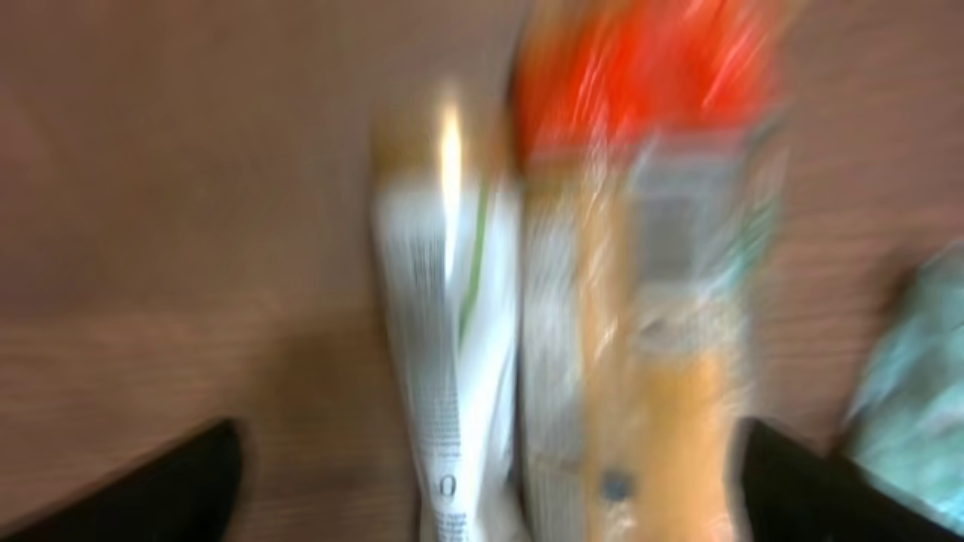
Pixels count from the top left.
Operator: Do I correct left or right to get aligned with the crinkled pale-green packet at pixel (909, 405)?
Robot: Going by the photo, right.
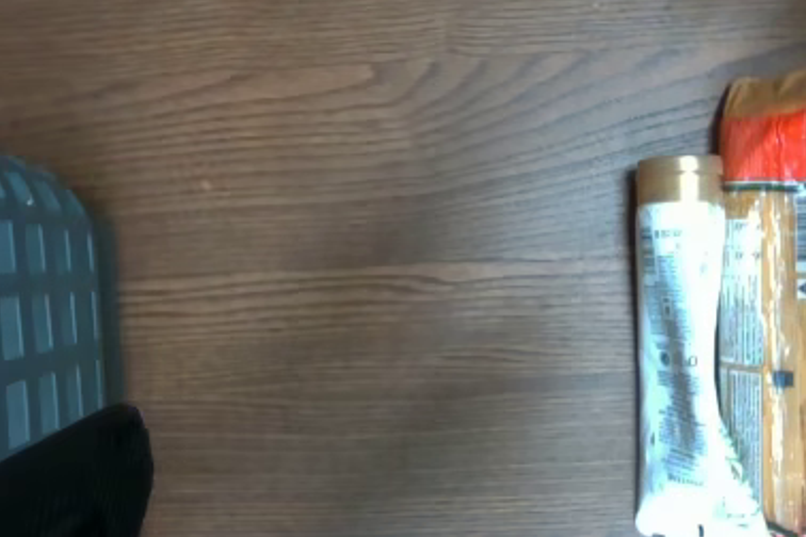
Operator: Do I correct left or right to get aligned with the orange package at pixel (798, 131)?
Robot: Going by the photo, right.
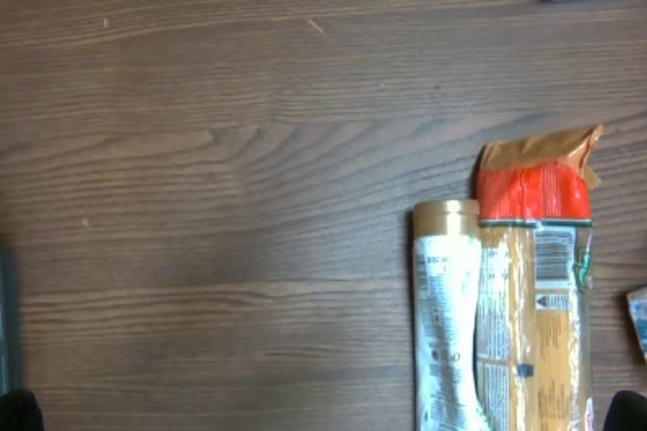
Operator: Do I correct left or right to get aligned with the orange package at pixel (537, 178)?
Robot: Going by the photo, right.
